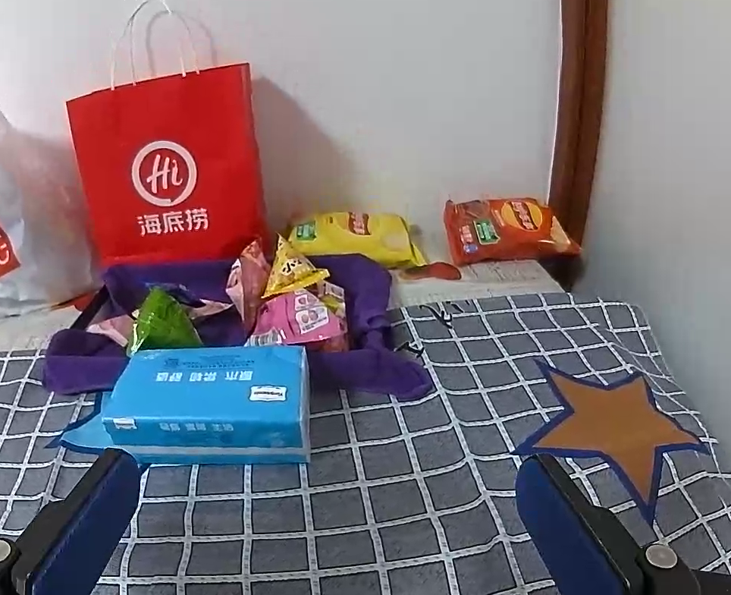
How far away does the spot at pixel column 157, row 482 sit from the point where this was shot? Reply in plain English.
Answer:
In camera coordinates, the spot at pixel column 157, row 482 has a depth of 12.3 inches.
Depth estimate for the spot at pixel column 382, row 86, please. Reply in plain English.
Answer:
The picture puts the spot at pixel column 382, row 86 at a depth of 24.0 inches.
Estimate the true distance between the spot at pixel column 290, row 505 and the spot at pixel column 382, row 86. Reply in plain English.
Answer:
In the real scene, the spot at pixel column 290, row 505 and the spot at pixel column 382, row 86 are separated by 21.4 inches, point to point.
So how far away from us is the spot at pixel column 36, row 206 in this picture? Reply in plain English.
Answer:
In this image, the depth of the spot at pixel column 36, row 206 is roughly 18.8 inches.
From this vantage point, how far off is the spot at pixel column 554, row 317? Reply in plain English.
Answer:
Measured from the camera, the spot at pixel column 554, row 317 is 20.1 inches away.
